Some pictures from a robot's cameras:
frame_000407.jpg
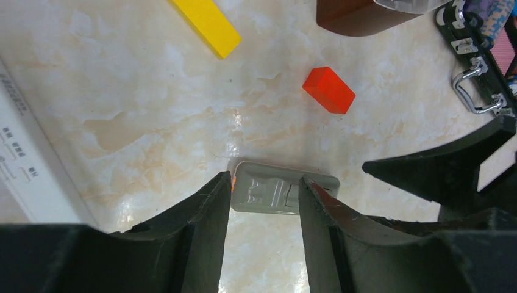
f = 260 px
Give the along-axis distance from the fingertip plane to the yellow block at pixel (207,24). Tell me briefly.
5 in forward.
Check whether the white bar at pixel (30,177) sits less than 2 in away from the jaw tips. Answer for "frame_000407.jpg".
Nope.
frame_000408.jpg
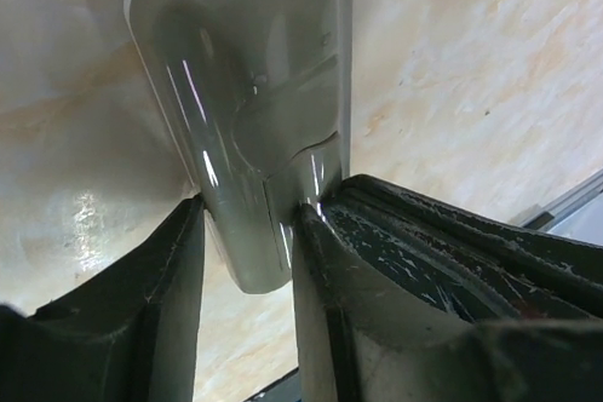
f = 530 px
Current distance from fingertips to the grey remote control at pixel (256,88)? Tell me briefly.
Close to 2 in.
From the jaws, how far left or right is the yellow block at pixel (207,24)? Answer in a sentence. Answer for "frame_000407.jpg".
It's 2 in to the left.
